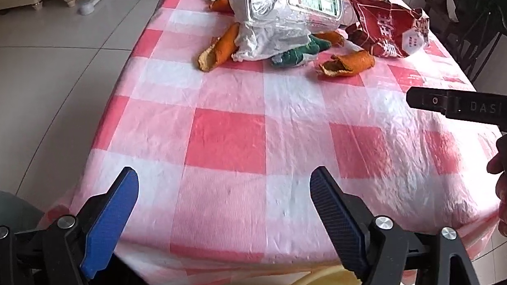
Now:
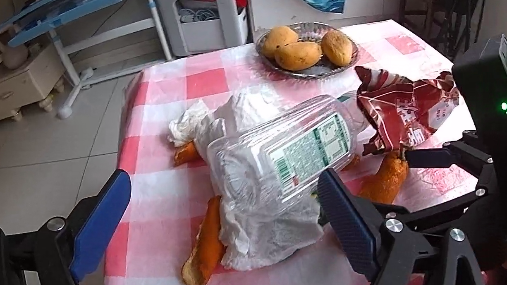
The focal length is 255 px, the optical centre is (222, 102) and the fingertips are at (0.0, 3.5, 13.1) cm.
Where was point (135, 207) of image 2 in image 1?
[170, 24]
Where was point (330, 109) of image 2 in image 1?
out of view
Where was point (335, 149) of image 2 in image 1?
[327, 7]
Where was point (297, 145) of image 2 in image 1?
out of view
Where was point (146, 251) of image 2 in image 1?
[171, 47]
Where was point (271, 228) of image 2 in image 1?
[273, 43]
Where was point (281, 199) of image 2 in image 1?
[288, 5]
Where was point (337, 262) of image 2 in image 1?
[315, 88]
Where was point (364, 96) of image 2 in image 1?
[355, 0]
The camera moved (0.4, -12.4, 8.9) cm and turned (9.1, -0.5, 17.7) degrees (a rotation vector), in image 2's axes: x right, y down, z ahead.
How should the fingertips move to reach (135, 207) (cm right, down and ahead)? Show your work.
In image 1: (170, 24)
Lens distortion: too large to triangulate
Estimated depth ~ 21.8 cm
Right of the camera ~ -8.2 cm
Down from the camera ~ 9.9 cm
Offset = (right, down, depth) - fingertips = (-8.2, 9.9, 21.8) - (0.0, 3.5, 13.1) = (-8.2, 6.4, 8.7) cm
Is that point where the fingertips would close? no
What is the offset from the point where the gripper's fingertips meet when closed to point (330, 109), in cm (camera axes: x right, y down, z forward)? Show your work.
In image 1: out of view, so can't triangulate
Estimated depth ~ 17.2 cm
Right of the camera ~ 7.8 cm
Down from the camera ~ 0.5 cm
Offset = (right, down, depth) - fingertips = (7.8, 0.5, 17.2) - (0.0, 3.5, 13.1) = (7.8, -3.0, 4.1) cm
Is that point where the fingertips would close? no
